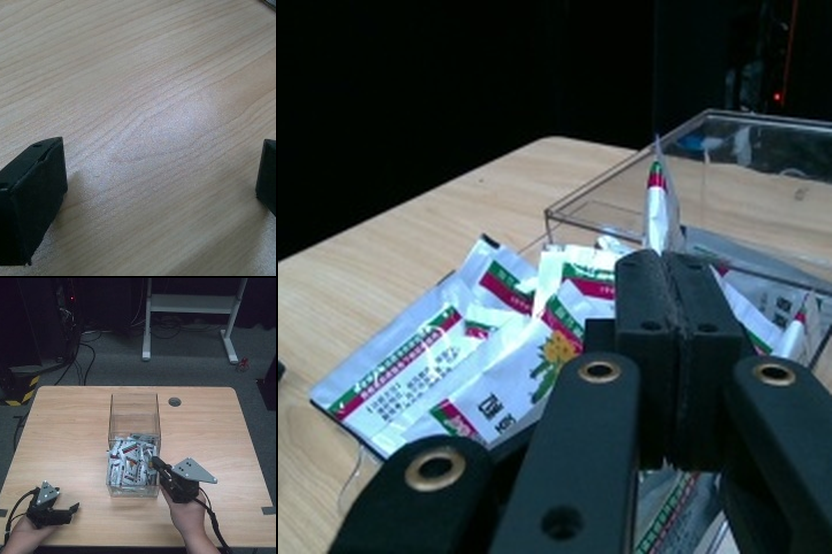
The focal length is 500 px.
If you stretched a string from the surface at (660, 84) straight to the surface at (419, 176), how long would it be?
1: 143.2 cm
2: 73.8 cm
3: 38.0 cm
2: 73.8 cm
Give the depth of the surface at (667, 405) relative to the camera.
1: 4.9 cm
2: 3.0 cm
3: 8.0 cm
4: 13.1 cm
3: 8.0 cm
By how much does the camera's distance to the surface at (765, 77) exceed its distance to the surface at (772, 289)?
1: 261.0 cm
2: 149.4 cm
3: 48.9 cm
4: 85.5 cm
2: 149.4 cm
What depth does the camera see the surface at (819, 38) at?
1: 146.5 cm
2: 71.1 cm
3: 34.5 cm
1: 146.5 cm
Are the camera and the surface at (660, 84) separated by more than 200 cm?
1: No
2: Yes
1: No
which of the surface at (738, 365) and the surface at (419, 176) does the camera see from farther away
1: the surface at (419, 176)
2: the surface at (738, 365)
1: the surface at (419, 176)
